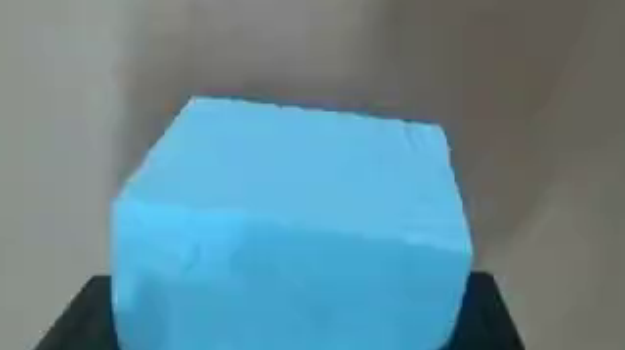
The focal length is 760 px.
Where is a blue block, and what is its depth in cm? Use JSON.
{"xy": [290, 266], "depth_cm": 11.8}
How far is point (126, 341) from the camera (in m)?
0.12
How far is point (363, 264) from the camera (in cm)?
11.7
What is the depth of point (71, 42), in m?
0.18
